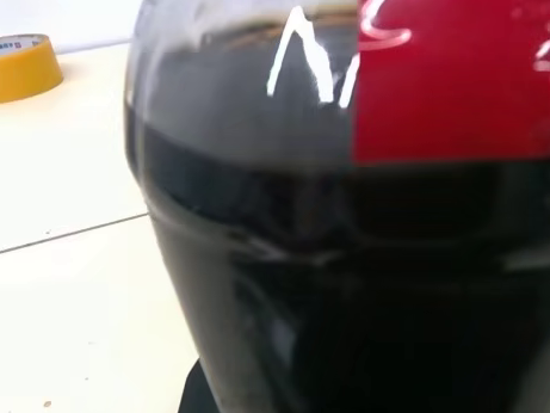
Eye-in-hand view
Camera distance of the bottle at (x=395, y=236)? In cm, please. 10.5 centimetres
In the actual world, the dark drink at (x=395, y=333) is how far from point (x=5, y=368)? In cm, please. 16.2 centimetres
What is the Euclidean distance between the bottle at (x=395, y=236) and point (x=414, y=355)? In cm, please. 2.7 centimetres
